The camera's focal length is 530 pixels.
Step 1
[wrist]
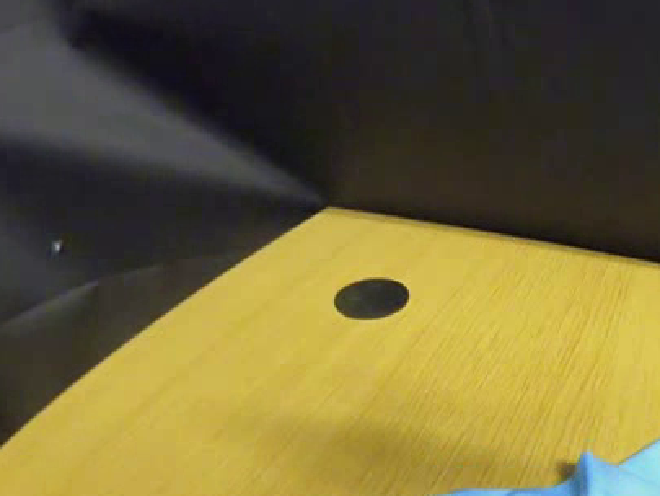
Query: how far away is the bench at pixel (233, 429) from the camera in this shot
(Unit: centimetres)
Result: It's roughly 24.8 centimetres from the lens.
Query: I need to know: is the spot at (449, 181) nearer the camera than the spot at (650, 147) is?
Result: No.
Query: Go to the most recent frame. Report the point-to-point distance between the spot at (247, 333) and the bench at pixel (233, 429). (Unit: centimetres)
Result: The distance is about 8.8 centimetres.
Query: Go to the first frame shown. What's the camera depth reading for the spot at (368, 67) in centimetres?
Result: Around 35.3 centimetres.
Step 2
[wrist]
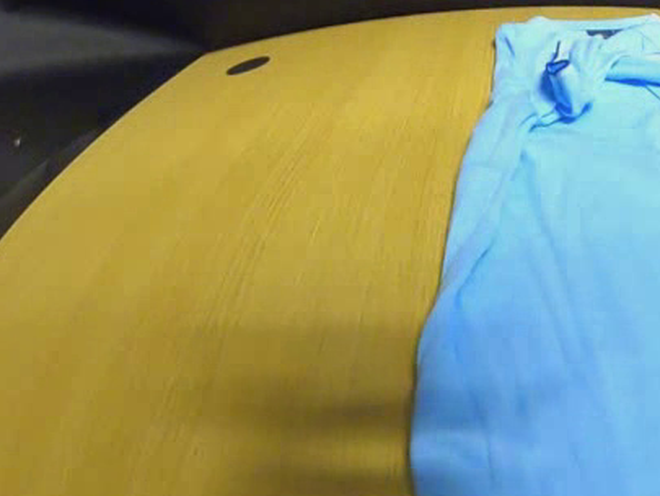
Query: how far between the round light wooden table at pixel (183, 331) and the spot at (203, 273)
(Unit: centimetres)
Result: Roughly 4.3 centimetres in a straight line.
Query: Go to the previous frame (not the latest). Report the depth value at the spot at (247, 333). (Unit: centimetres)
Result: Somewhere near 32.7 centimetres.
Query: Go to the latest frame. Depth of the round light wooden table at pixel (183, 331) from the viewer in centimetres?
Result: It's about 24.6 centimetres away.
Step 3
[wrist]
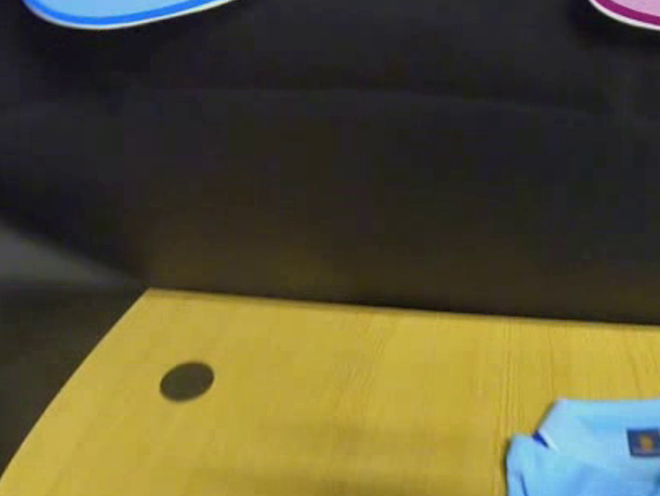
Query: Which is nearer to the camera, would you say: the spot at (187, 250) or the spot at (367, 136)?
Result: The spot at (367, 136) is closer.
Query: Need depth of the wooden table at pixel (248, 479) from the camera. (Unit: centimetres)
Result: Close to 35.0 centimetres.
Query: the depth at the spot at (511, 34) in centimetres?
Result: Close to 26.7 centimetres.
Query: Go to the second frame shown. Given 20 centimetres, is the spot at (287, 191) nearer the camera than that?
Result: No.
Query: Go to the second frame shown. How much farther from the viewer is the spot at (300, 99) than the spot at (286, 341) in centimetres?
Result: My estimate is 23.4 centimetres.
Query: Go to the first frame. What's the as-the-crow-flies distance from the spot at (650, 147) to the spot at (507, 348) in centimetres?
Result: Approximately 17.1 centimetres.
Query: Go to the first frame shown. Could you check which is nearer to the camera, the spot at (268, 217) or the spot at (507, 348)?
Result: It's the spot at (507, 348).
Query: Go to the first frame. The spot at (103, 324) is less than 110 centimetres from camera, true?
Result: Yes.
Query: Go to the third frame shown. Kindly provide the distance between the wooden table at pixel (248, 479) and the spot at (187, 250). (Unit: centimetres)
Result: Best guess: 23.8 centimetres.
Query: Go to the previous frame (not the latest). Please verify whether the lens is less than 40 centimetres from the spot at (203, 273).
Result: Yes.
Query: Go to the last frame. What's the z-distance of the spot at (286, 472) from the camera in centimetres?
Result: Depth: 35.2 centimetres.
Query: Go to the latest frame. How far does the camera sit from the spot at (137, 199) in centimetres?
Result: Estimated at 44.5 centimetres.
